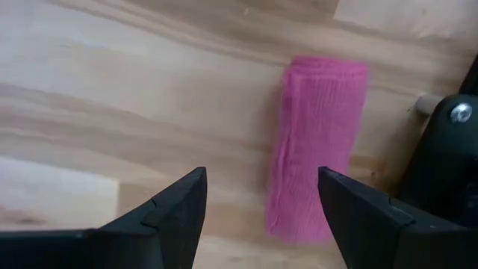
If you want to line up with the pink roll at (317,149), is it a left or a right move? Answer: right
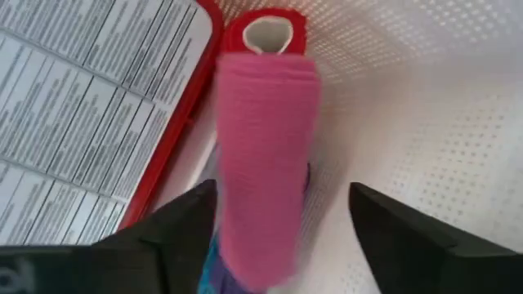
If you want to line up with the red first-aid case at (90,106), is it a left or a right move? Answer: left
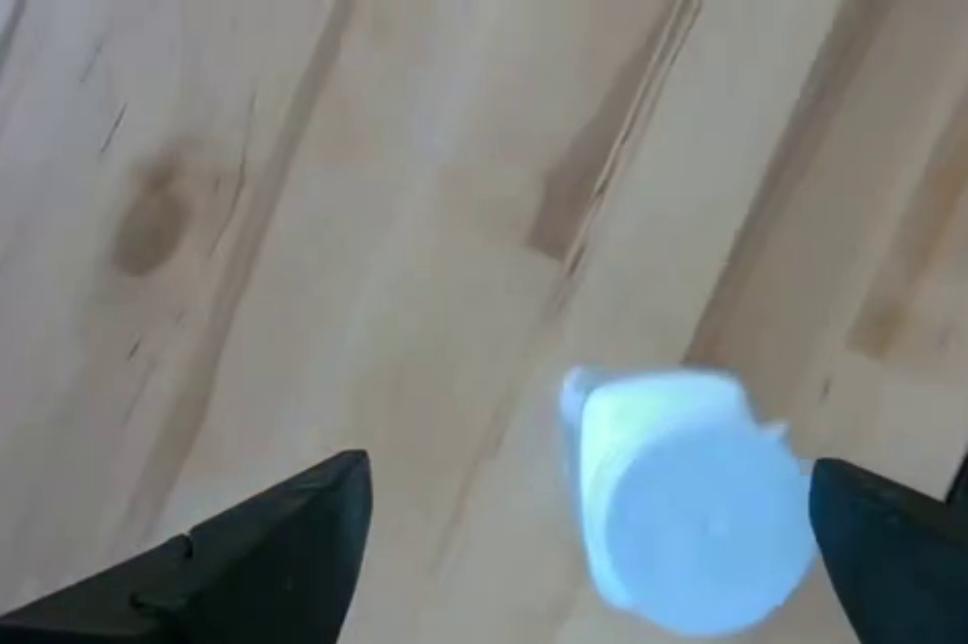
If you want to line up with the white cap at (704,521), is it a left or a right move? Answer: right
